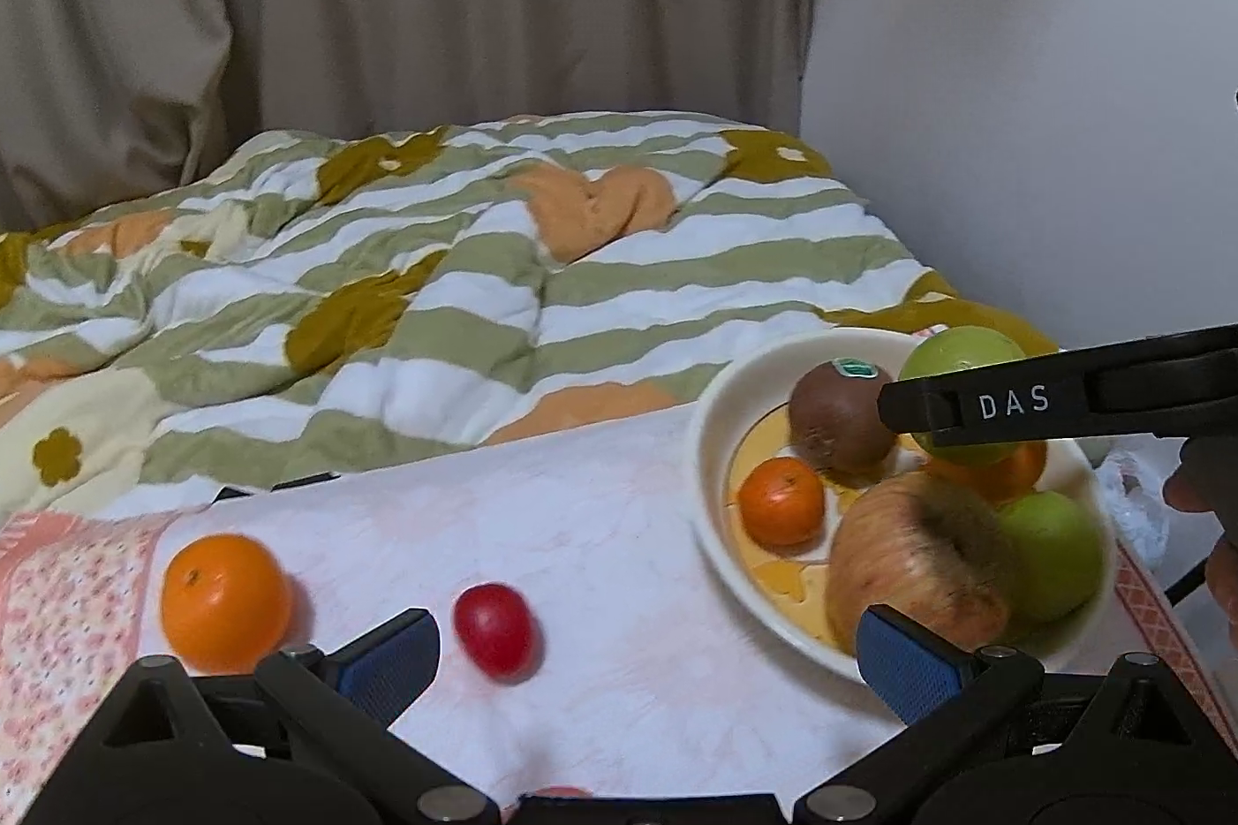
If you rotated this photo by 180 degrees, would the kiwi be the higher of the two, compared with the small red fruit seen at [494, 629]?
No

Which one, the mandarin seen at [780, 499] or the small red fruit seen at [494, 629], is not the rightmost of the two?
The small red fruit

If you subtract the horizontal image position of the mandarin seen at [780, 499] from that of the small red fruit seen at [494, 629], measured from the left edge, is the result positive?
No

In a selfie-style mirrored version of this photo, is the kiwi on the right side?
No

